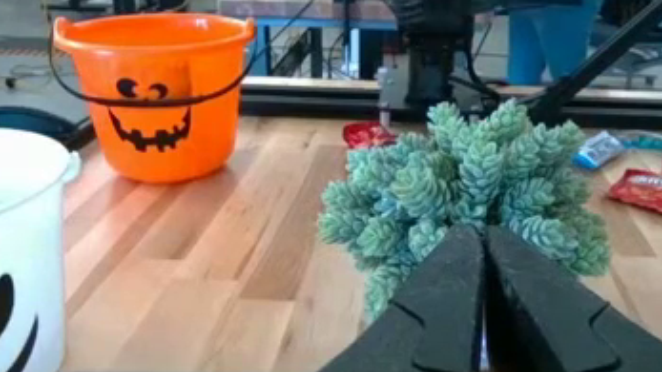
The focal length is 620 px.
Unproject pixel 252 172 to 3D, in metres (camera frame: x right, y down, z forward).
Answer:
(-0.073, -0.014, 0.623)

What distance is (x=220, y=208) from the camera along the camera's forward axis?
0.555 meters

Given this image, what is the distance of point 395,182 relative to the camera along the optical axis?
30.4cm

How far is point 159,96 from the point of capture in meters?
0.540

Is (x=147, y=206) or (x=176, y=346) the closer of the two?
(x=176, y=346)

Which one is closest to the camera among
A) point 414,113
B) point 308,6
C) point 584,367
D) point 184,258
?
point 584,367

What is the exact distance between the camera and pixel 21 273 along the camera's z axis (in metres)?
0.324

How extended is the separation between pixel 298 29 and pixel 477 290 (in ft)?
6.096

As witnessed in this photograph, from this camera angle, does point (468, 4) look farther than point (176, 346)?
Yes

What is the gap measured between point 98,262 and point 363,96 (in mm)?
426

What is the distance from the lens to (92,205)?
57.1cm

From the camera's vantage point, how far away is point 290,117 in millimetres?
777

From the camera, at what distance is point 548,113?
73.3cm

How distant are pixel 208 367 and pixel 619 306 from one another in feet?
0.864

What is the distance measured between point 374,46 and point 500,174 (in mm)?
1712

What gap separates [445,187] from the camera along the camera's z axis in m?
0.296

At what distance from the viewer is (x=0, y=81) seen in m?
3.961

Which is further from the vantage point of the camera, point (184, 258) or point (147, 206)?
point (147, 206)

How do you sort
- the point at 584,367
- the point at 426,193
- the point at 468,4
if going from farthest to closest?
the point at 468,4, the point at 426,193, the point at 584,367

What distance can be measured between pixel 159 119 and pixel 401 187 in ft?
1.030

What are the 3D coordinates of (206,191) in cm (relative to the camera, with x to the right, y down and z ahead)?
(-11.0, 0.4, 58.9)

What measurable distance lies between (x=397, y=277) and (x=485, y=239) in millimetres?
208

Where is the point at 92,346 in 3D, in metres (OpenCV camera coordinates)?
(-0.137, 0.093, 0.394)
